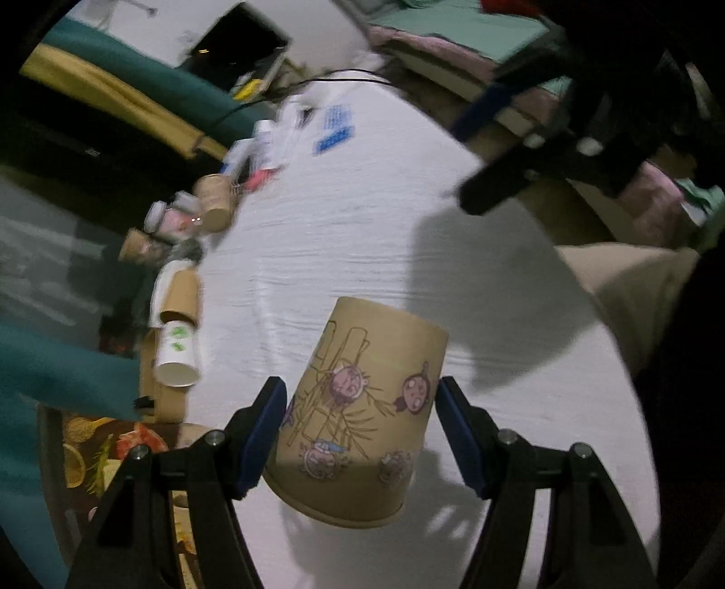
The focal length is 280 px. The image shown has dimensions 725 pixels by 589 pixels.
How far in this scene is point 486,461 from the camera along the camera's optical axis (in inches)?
2.55

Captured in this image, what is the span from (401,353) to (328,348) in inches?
1.09

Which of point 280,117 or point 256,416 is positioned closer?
point 256,416

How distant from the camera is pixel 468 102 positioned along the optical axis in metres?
1.065

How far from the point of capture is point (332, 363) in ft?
0.327

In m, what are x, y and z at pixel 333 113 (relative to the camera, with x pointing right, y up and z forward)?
(-0.038, 0.284, 0.332)

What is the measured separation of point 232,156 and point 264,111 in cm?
61.9

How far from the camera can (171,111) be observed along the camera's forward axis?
60.1 cm

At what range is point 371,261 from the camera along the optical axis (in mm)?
229

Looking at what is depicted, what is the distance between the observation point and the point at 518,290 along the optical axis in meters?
0.158

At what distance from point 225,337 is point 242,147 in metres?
0.367

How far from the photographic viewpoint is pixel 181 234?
47.2 centimetres

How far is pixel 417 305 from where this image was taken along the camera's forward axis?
19.7 cm

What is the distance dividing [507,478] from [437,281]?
0.152 m

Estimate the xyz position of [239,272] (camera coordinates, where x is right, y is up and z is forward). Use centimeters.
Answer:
(-16.1, 4.9, 34.9)

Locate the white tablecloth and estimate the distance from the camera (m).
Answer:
(363, 227), 0.244 m

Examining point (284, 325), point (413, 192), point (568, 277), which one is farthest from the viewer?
point (284, 325)

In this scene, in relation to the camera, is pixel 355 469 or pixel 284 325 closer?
pixel 355 469
